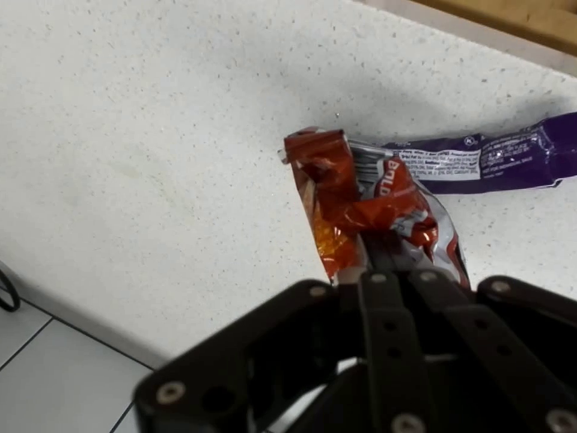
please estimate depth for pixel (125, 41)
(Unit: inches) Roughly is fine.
13 inches
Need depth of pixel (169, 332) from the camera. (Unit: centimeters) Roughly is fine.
59 centimeters
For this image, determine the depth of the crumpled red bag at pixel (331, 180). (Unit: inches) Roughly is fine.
7 inches
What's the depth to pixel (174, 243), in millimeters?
469 millimeters
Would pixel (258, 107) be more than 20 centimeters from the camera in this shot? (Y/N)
Y
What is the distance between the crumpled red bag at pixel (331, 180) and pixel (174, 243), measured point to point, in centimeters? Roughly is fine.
33 centimeters
